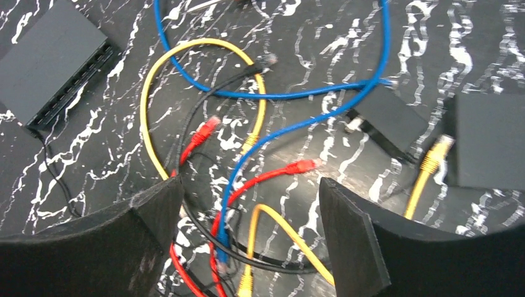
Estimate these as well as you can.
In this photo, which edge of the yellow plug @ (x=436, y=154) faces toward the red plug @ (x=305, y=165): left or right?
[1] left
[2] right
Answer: 1
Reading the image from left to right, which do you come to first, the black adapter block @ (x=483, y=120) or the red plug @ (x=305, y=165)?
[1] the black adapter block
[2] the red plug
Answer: 2
